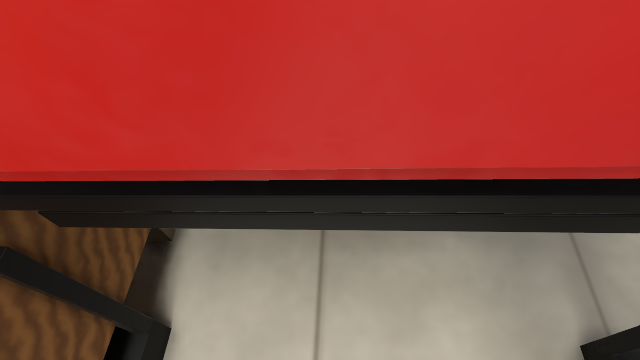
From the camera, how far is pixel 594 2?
11.6cm

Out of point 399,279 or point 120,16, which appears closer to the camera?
point 120,16

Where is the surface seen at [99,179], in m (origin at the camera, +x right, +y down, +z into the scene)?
(-0.164, 0.000, 0.262)

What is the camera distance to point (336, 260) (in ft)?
2.832

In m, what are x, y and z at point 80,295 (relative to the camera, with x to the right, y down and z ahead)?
(-0.368, 0.177, 0.541)

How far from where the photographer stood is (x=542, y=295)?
0.775m

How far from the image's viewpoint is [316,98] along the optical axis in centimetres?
15.7

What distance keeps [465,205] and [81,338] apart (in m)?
0.612

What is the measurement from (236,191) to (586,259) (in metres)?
0.858

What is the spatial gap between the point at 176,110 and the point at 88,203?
25.9cm

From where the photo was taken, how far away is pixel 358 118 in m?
0.166

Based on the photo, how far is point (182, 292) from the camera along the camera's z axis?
852 millimetres

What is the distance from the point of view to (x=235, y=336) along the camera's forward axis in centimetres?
78.4

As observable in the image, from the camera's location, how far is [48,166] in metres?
0.215

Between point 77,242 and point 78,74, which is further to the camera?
point 77,242

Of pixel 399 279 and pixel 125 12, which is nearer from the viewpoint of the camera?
pixel 125 12

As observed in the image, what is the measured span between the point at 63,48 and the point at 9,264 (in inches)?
16.87

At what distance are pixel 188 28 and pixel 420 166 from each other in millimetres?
131

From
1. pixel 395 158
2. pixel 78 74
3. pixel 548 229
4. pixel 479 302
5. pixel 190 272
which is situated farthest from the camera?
pixel 190 272

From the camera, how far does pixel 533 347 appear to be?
2.363 feet

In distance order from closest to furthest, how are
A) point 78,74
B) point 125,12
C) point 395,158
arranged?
point 125,12 → point 78,74 → point 395,158

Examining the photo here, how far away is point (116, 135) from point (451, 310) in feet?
2.540

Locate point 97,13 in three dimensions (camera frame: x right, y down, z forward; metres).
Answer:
(-0.082, -0.061, 0.129)
